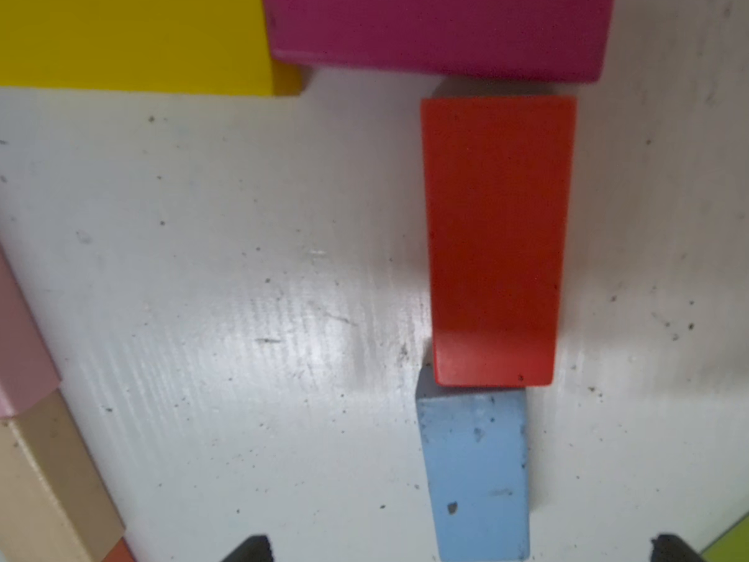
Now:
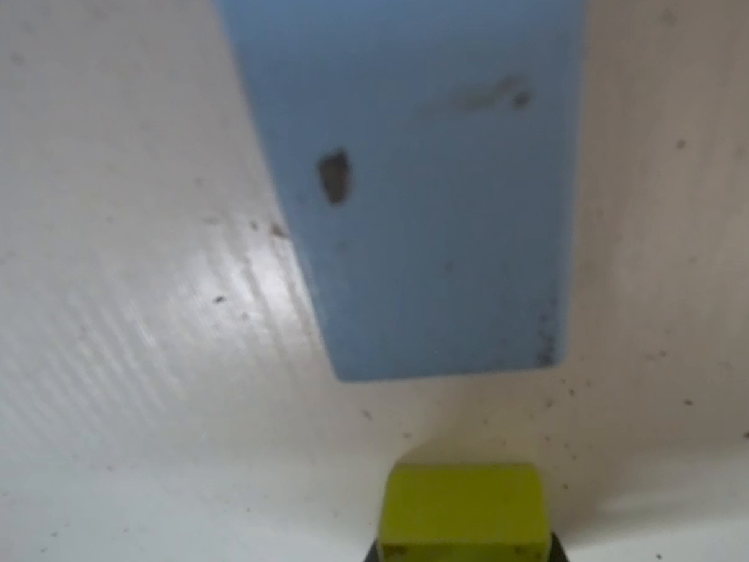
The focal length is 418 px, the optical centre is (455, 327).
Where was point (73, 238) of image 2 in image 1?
[334, 483]
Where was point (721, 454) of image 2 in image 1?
out of view
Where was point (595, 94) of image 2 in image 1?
[550, 457]
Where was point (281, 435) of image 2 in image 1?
out of view
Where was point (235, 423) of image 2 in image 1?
[371, 557]
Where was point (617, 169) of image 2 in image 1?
[559, 480]
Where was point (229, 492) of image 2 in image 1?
out of view
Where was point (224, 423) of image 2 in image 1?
[365, 557]
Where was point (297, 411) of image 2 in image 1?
[402, 555]
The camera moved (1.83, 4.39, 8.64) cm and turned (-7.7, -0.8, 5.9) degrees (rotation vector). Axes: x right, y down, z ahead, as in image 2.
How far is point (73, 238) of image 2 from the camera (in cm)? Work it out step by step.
Match in image 1: (334, 483)
Lens distortion: small, but non-square pixels can throw off triangulation
Depth: about 5.6 cm
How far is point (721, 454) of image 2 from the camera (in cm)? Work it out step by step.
Match in image 1: out of view, so can't triangulate
Depth: about 8.5 cm
